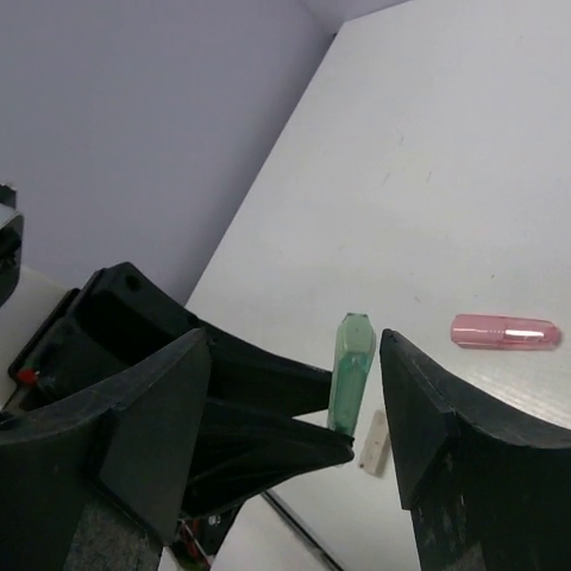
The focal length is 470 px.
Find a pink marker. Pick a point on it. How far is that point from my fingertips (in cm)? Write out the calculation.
Where the fingertips would meet: at (293, 342), depth ≈ 14.9 cm
Pink marker: at (474, 332), depth ≈ 38.8 cm
Forward = object depth - fingertip depth = 38.8 - 14.9 = 23.9 cm
Right of the fingertips ≈ 14.1 cm
Down from the fingertips ≈ 2.3 cm
Straight-line distance = sqrt(forward^2 + right^2 + down^2) = sqrt(23.9^2 + 14.1^2 + 2.3^2) = 27.8 cm
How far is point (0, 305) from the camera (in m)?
0.166
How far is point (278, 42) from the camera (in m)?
0.838
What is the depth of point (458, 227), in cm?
46.4
